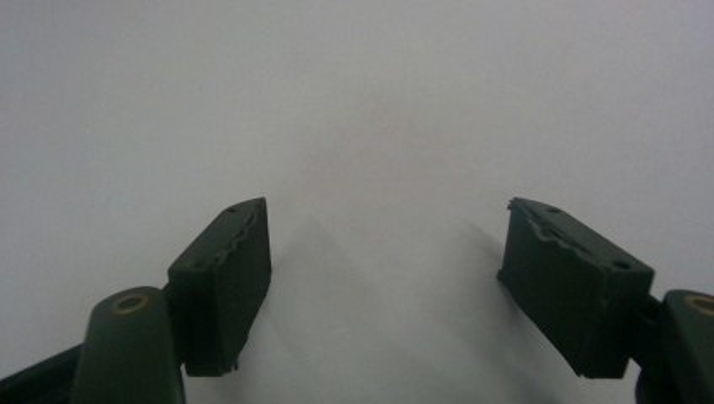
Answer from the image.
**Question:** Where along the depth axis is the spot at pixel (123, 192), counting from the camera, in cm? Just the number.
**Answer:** 11.9

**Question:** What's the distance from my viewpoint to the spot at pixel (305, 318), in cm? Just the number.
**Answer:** 9.9

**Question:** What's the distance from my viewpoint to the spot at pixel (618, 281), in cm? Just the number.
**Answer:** 6.1

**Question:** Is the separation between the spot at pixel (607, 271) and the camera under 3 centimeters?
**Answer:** No.

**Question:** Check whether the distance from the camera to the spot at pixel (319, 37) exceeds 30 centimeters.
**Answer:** No.

